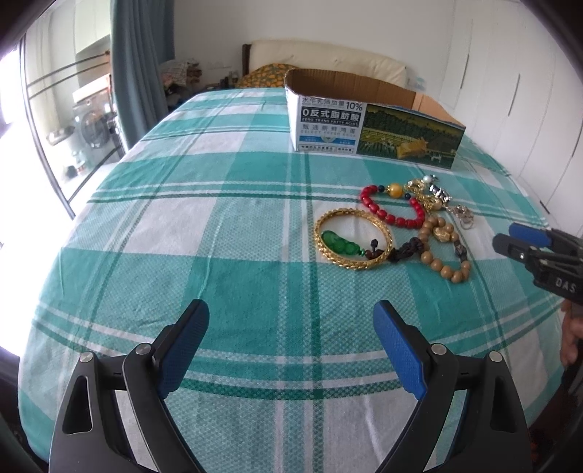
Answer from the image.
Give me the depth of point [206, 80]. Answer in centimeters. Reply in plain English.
The estimated depth of point [206, 80] from the camera is 185.0 centimeters.
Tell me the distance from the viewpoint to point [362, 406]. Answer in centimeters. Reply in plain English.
Along the camera's viewing axis, point [362, 406] is 9.9 centimeters out.
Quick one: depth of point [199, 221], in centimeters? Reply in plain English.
In this image, the depth of point [199, 221] is roughly 19.1 centimeters.
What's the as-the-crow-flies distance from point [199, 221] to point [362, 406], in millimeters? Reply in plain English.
The straight-line distance between point [199, 221] and point [362, 406] is 191 millimeters.
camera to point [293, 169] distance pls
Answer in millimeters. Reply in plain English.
Point [293, 169] lies at roughly 253 millimeters from the camera.
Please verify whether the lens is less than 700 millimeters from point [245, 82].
no
